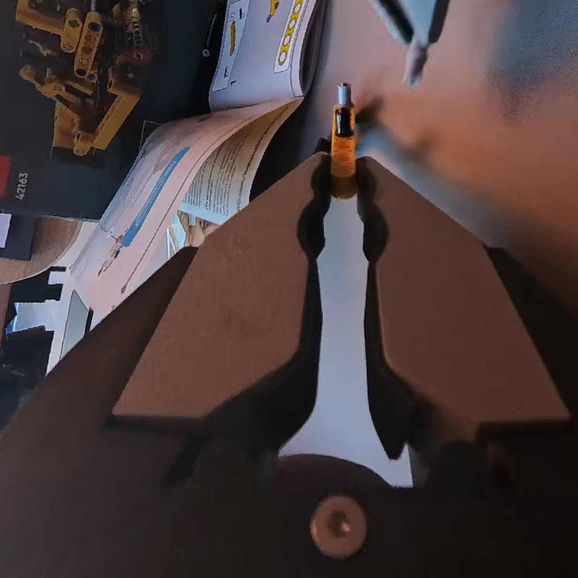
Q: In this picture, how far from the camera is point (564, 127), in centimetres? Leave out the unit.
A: 10.0
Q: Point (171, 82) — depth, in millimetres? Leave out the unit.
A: 263
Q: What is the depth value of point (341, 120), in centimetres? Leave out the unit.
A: 14.1
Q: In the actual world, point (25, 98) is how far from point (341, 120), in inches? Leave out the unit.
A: 6.7
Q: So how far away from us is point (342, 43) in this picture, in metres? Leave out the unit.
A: 0.173
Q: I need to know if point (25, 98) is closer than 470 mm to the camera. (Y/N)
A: Y
